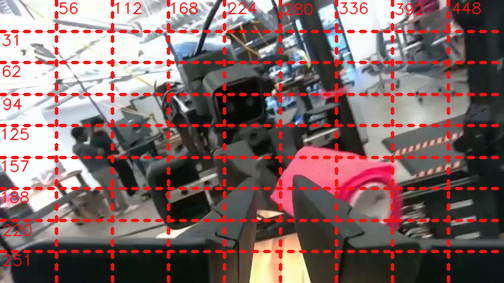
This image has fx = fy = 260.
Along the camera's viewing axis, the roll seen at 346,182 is five inches out.
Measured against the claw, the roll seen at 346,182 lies right.
